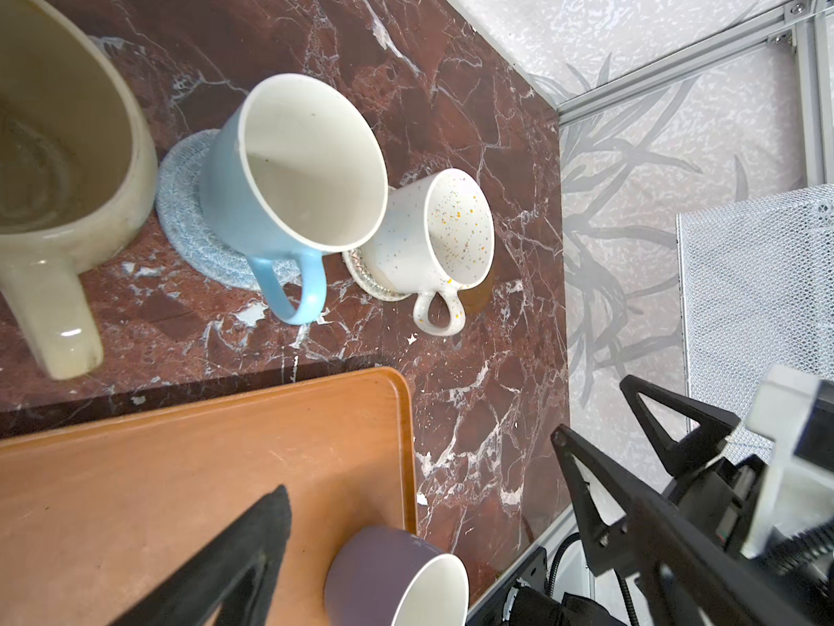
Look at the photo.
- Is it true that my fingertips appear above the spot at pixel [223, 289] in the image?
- No
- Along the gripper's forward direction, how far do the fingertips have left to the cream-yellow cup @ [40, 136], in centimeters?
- 13.3 cm
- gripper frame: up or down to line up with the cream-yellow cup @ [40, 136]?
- Up
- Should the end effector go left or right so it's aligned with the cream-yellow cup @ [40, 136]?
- Left
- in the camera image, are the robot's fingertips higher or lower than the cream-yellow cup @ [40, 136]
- Lower
